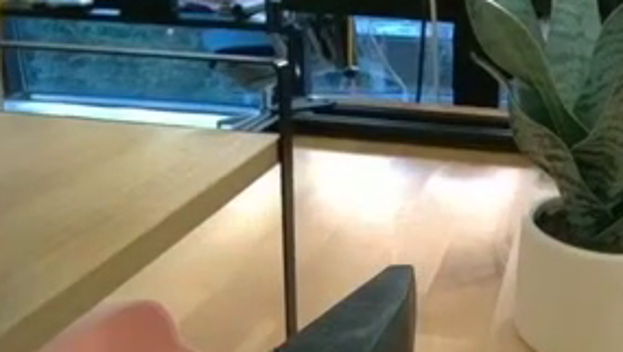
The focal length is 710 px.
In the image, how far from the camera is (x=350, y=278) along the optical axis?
504 mm

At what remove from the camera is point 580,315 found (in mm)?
375

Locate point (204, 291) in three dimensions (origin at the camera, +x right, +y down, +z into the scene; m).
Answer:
(-0.068, 0.077, 0.499)

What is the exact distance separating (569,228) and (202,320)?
0.767ft

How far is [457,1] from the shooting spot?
3.432 ft

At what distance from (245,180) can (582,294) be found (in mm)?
198

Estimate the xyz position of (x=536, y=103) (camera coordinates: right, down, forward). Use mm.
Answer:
(124, -40, 377)

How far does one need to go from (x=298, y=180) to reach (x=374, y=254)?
0.172 m

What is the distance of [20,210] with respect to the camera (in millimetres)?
262

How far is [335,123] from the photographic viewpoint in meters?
0.817

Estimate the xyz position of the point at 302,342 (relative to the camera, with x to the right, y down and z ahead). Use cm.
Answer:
(-0.1, 1.8, 7.9)

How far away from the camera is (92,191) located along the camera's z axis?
0.275 m

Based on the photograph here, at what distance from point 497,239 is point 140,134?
1.029ft

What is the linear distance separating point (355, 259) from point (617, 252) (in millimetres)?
210

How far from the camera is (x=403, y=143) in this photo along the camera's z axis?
78.6 cm

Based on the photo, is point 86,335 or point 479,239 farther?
point 479,239

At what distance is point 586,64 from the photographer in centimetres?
39.4

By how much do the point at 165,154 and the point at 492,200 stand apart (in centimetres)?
38.6

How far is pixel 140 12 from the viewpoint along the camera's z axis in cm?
224.5
